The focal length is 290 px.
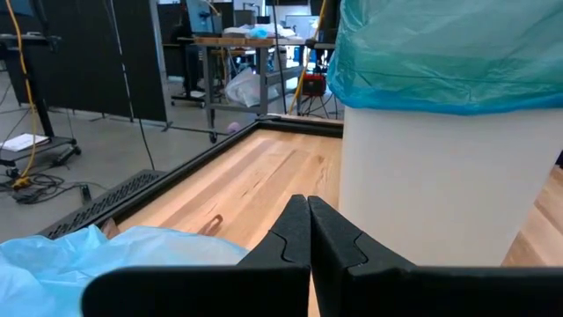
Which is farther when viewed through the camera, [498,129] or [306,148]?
[306,148]

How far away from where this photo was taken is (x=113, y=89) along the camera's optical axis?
3475 mm

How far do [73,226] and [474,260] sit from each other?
474mm

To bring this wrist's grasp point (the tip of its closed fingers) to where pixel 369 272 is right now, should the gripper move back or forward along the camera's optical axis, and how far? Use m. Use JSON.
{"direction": "back", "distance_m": 0.058}

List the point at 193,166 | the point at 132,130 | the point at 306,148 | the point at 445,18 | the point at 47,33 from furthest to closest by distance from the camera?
the point at 132,130
the point at 47,33
the point at 306,148
the point at 193,166
the point at 445,18

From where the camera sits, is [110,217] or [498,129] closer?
[498,129]

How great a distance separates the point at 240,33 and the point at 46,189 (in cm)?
192.5

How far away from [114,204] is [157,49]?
3263 mm

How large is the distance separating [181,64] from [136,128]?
4.730ft

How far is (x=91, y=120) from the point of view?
355.7 cm

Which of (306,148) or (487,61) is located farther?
(306,148)

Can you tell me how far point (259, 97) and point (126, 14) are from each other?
5.854ft

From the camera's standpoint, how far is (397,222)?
305mm

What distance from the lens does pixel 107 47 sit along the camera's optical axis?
3.26 metres

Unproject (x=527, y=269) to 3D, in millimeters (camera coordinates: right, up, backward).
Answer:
(31, -14, -36)

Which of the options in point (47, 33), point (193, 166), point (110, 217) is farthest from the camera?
point (47, 33)

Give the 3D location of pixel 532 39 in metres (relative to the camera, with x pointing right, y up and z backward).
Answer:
(0.182, 0.089, -0.206)

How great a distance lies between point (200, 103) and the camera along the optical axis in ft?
14.44

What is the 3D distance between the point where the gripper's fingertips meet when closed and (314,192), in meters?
0.37

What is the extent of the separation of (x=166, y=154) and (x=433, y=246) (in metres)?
2.64

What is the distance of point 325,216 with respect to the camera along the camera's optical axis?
0.281 ft

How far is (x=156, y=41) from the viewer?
3118 millimetres

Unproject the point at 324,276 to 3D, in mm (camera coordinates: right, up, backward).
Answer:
(11, -31, -77)

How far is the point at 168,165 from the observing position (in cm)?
242.6

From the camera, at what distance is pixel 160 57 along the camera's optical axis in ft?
10.58

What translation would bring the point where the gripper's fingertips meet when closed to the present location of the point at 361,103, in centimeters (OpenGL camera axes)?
(6.0, 7.2, -14.9)

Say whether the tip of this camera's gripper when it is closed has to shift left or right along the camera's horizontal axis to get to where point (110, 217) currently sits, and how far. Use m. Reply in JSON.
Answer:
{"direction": "left", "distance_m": 0.241}
